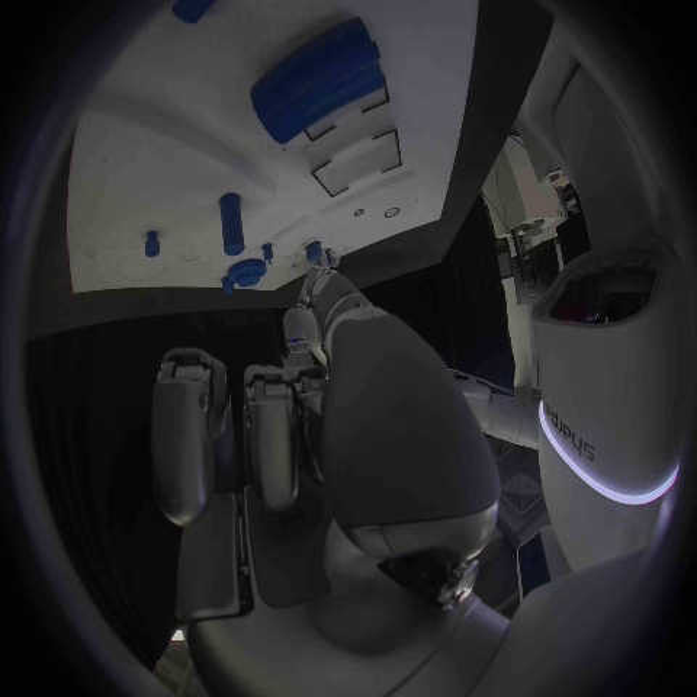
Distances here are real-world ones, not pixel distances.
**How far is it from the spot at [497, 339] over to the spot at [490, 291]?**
27.5 cm

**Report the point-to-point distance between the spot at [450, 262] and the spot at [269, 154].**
148.3 cm

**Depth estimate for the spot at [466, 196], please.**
22.4 cm

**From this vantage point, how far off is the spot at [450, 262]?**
126.6 cm

